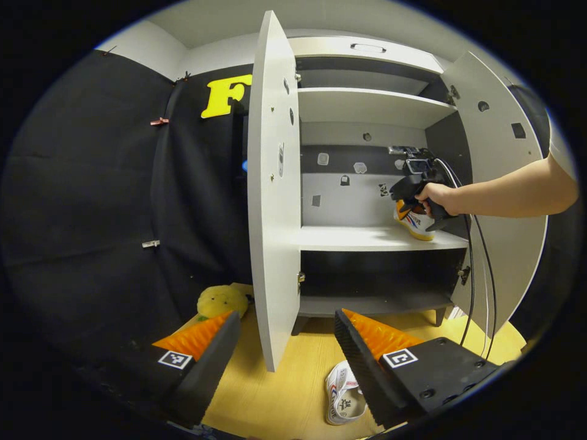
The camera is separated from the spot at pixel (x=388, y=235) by 50 centimetres.
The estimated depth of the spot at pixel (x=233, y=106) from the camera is 76 centimetres.
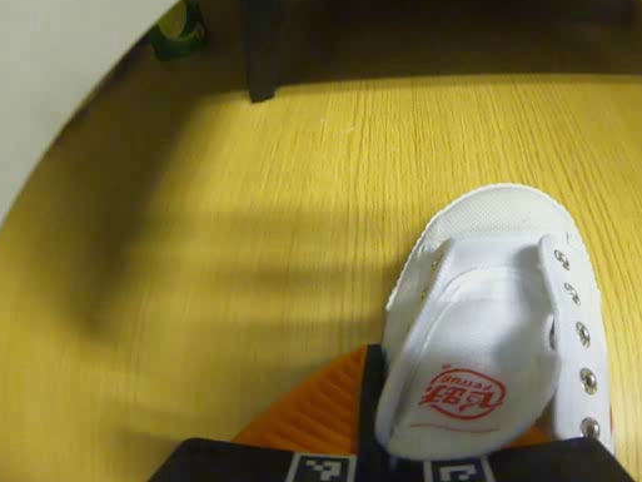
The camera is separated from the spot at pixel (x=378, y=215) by 23 centimetres.
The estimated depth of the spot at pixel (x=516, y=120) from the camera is 24 centimetres.
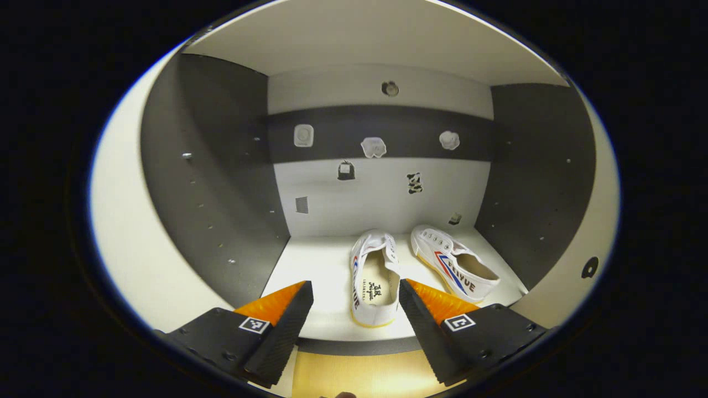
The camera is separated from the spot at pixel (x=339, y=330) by 19 centimetres.
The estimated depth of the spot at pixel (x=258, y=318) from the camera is 7 centimetres.
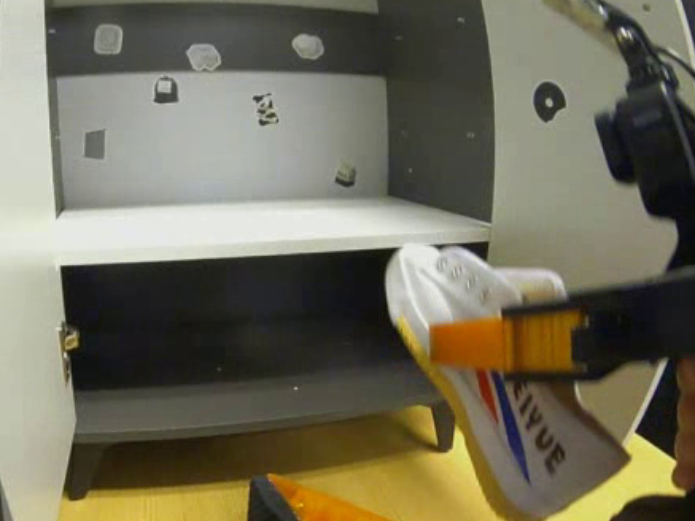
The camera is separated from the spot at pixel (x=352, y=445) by 66 centimetres.
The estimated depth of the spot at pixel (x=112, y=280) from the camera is 65 centimetres.
